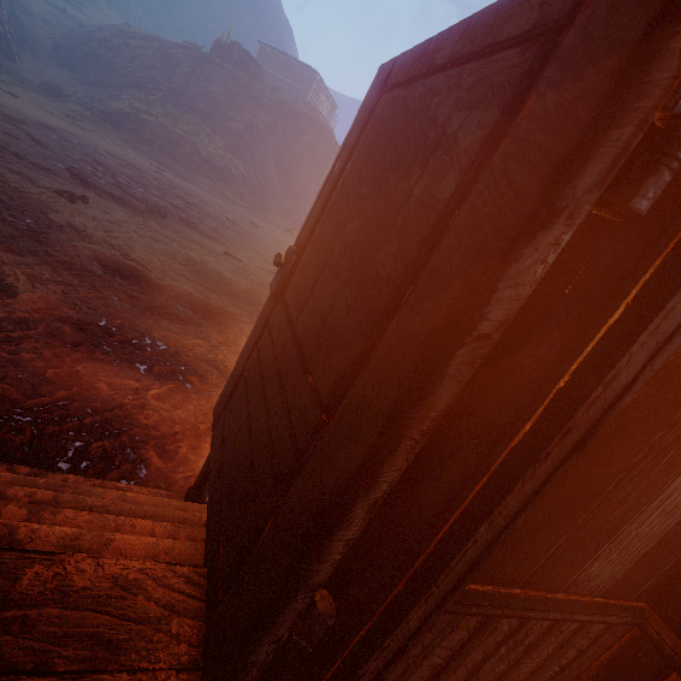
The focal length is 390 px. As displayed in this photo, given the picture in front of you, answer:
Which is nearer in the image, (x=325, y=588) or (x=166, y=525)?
(x=325, y=588)

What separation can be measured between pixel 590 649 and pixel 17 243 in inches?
274

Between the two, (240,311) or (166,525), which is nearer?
(166,525)

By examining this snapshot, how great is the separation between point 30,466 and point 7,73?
2744 centimetres

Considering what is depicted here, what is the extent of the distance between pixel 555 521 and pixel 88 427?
3.41 m

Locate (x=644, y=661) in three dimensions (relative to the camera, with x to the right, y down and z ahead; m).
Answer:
(1.01, 1.07, 1.24)

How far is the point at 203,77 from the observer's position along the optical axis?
96.7ft

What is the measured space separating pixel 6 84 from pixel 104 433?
22674 mm

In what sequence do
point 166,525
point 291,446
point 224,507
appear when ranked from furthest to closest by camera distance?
point 166,525
point 224,507
point 291,446

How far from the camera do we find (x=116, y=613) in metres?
1.25

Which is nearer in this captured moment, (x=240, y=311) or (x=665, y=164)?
(x=665, y=164)

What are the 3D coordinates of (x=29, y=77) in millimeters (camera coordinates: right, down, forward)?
(-17501, -14784, 22207)

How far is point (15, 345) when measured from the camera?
3551 millimetres

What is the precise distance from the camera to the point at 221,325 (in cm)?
627

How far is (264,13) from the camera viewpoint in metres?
72.5

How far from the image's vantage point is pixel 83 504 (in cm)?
206

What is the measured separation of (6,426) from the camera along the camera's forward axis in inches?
110

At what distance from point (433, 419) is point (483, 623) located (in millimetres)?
633

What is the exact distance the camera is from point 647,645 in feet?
4.10

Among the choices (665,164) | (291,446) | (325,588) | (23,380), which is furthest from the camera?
(23,380)

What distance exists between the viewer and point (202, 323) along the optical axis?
19.7ft

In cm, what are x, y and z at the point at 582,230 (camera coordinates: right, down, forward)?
(47, -21, 74)

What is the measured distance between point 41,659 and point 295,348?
1191mm
